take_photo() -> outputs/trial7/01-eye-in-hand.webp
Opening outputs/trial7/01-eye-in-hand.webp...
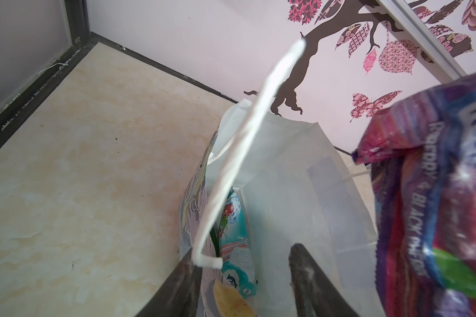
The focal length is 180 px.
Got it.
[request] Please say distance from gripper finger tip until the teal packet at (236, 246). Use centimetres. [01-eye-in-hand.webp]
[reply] 22.3 cm.
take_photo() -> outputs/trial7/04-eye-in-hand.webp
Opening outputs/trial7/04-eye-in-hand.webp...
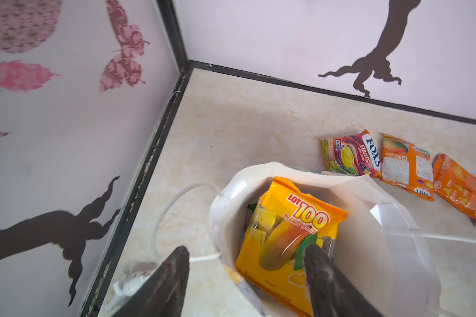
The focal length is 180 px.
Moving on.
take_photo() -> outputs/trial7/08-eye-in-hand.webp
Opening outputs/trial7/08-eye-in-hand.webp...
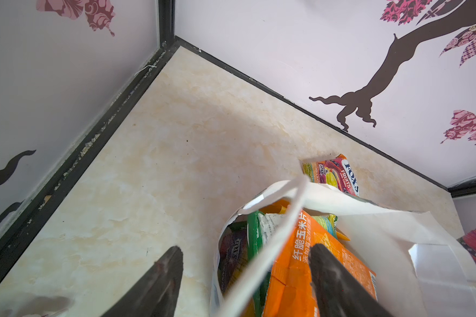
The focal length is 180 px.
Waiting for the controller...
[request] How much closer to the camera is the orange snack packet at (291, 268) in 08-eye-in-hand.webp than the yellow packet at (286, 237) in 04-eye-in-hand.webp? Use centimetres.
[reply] 9.8 cm.
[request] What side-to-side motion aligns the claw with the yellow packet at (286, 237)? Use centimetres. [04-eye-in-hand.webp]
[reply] 6.3 cm right.
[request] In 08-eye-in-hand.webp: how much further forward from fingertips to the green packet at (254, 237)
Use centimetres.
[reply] 6.9 cm.
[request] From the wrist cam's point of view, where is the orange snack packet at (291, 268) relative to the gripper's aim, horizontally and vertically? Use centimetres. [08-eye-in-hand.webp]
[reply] 4.4 cm right; 7.5 cm down.
